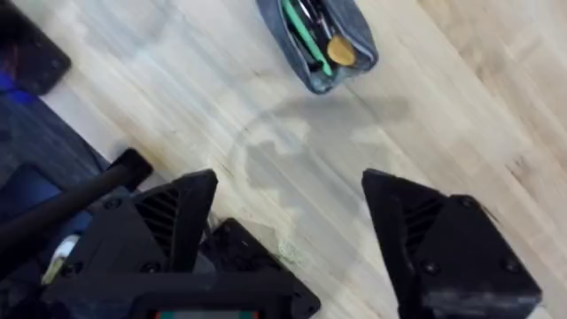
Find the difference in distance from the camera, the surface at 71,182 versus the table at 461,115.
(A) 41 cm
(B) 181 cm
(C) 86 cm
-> (C)
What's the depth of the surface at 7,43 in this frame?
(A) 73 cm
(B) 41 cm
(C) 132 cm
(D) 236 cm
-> (B)
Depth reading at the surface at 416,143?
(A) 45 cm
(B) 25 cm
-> (A)
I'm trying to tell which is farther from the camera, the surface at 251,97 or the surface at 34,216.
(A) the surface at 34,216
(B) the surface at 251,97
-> (B)
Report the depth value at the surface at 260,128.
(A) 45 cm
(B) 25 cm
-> (A)
